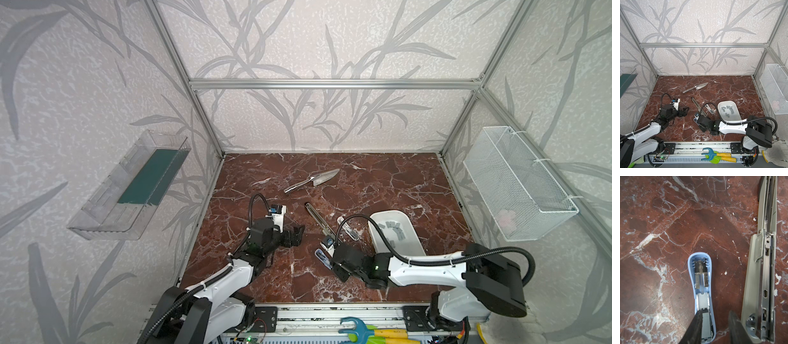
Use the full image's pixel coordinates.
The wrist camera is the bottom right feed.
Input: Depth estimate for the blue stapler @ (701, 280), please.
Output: ~0.129 meters.
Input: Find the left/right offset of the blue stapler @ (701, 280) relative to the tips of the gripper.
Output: Left by 0.017 meters.
